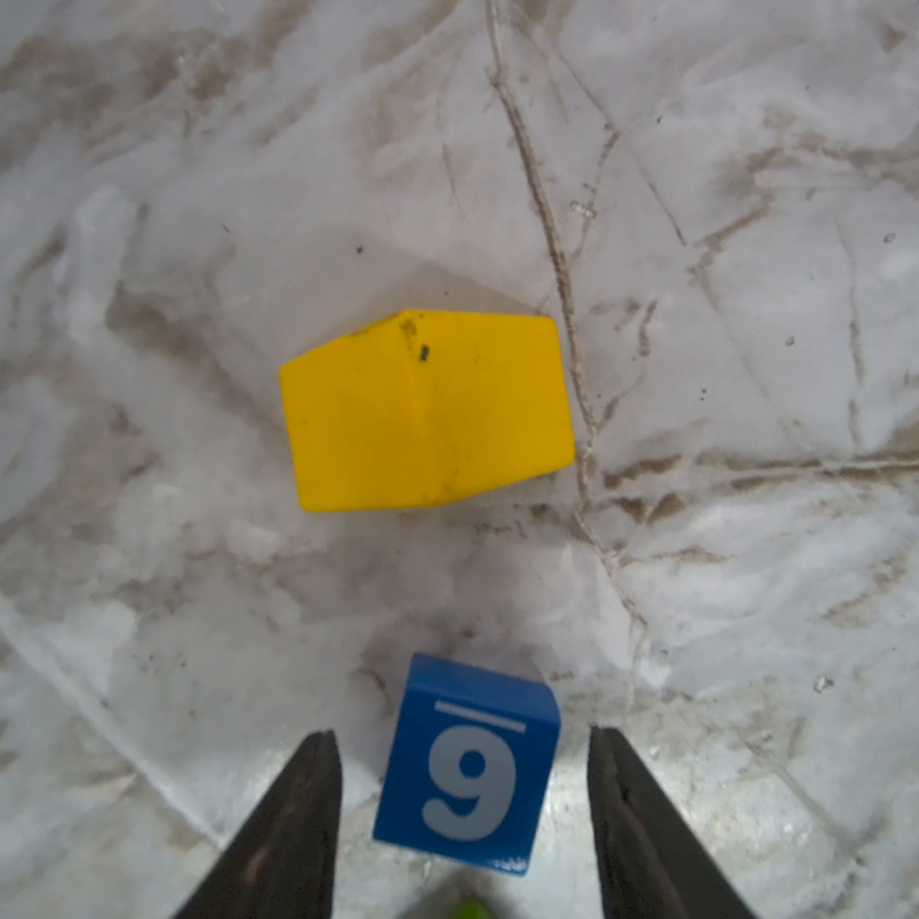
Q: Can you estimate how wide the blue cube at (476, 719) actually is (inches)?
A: Somewhere near 1.2 inches.
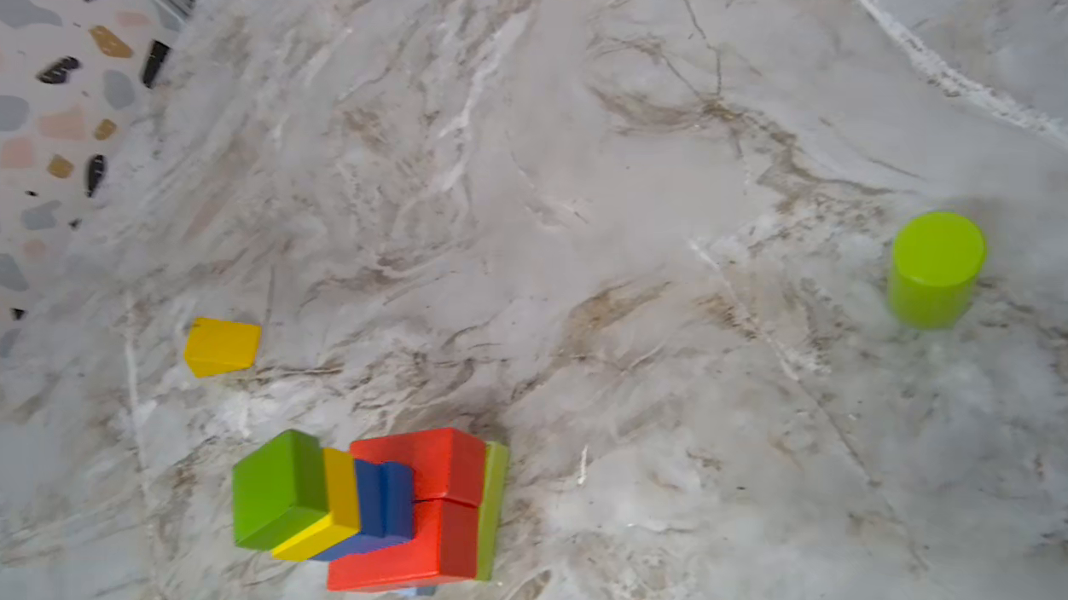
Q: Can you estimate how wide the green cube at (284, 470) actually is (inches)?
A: Somewhere near 1.3 inches.
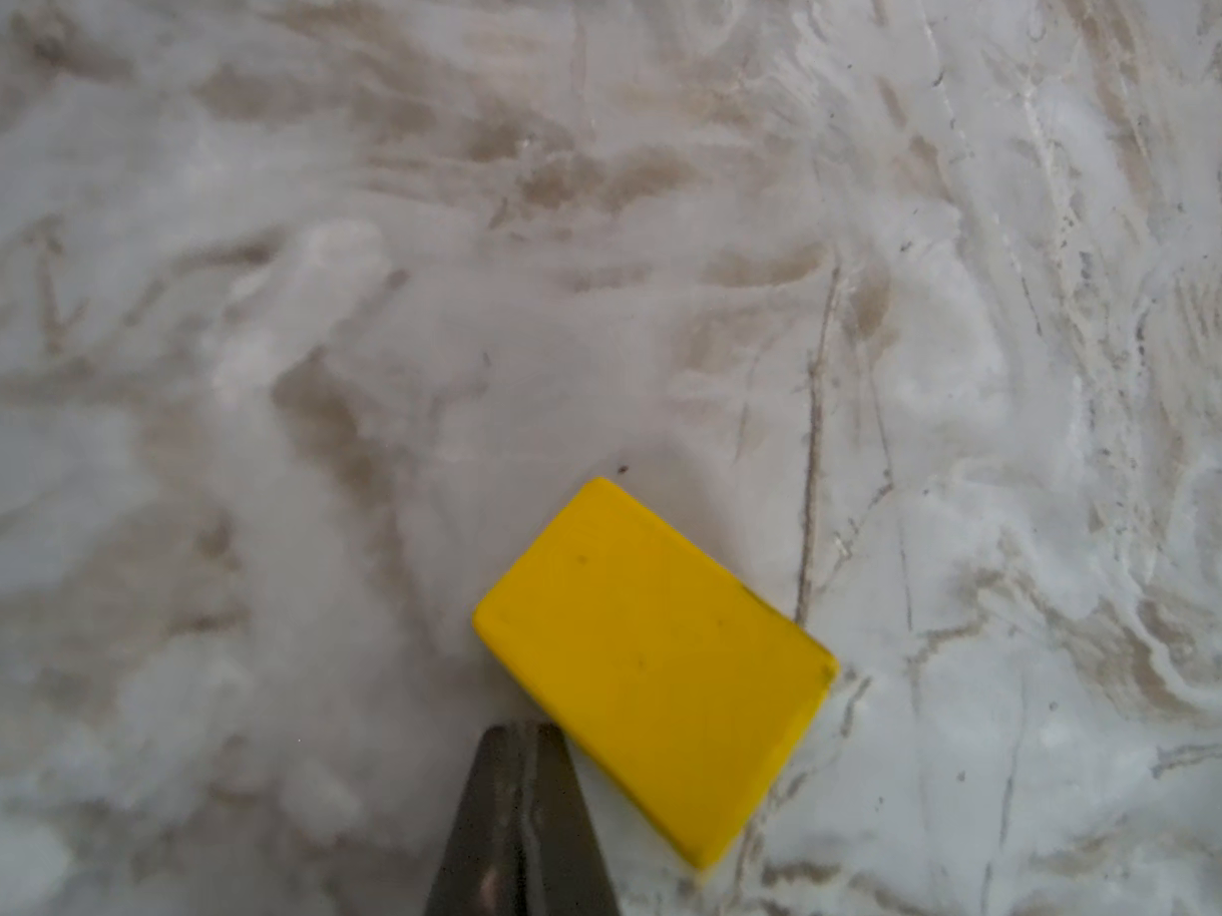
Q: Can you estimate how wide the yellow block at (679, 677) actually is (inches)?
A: Somewhere near 1.1 inches.
